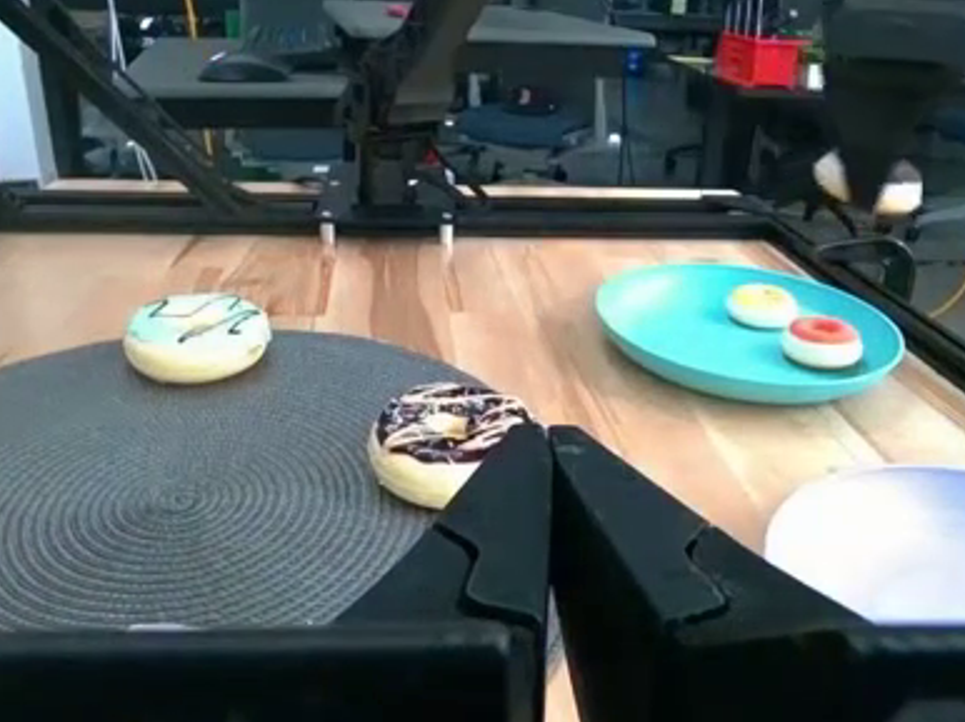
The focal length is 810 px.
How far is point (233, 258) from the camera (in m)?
0.700
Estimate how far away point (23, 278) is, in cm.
63.9
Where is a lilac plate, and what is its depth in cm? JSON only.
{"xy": [926, 543], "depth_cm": 36.8}
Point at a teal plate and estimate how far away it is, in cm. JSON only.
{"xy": [658, 303], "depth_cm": 60.7}
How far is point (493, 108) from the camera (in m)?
3.219
